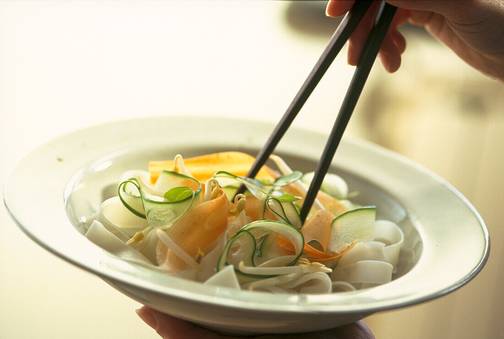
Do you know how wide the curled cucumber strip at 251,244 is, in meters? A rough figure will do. about 0.03 m
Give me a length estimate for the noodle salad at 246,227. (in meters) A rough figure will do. about 0.17 m
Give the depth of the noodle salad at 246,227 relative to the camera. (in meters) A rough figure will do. about 0.37 m
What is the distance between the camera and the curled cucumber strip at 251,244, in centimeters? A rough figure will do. about 37 cm
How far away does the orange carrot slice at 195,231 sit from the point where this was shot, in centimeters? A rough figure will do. about 37 cm
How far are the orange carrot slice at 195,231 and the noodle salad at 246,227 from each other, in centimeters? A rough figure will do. about 3 cm
